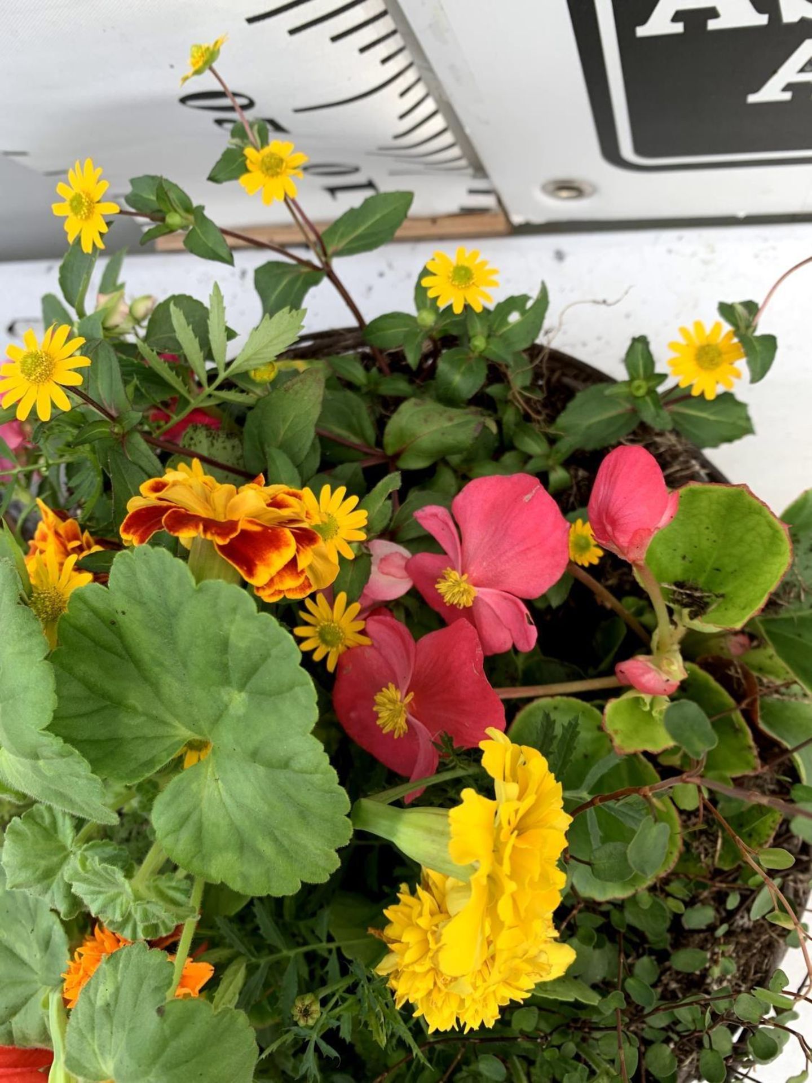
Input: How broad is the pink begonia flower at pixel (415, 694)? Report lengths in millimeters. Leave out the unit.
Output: 44
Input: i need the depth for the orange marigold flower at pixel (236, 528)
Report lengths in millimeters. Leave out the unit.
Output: 293
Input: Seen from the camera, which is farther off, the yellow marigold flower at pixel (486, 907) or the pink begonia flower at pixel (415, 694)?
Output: pink begonia flower
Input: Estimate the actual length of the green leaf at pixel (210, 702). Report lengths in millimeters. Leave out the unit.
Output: 87
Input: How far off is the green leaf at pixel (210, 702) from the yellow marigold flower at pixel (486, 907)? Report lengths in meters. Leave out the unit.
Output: 0.081
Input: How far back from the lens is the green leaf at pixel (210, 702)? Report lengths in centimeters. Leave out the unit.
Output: 31.1
